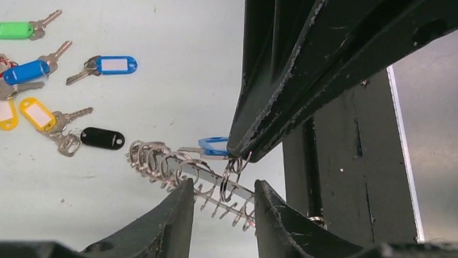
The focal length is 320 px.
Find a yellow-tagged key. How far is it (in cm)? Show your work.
Position in the image: (32, 109)
Opposite edges: (30, 121), (44, 107)
Span in pixels = sqrt((44 - 30)**2 + (121 - 107)**2) = 20 px
Actual span ~ 2.2 cm
Distance = focal length * actual span / span in pixels = 320 * 2.2 / 20 = 35.2 cm
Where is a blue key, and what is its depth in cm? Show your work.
Position in the image: (25, 73)
Opposite edges: (4, 79), (48, 65)
Span in pixels = sqrt((48 - 4)**2 + (79 - 65)**2) = 46 px
Actual span ~ 5.0 cm
Distance = focal length * actual span / span in pixels = 320 * 5.0 / 46 = 34.8 cm
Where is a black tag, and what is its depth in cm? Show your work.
Position in the image: (97, 137)
Opposite edges: (81, 134), (124, 142)
Span in pixels = sqrt((124 - 81)**2 + (142 - 134)**2) = 44 px
Actual span ~ 4.8 cm
Distance = focal length * actual span / span in pixels = 320 * 4.8 / 44 = 34.9 cm
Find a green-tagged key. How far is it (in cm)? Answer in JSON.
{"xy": [32, 29], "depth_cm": 38.1}
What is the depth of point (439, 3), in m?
0.082
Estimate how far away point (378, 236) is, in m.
0.365
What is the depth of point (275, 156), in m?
0.382
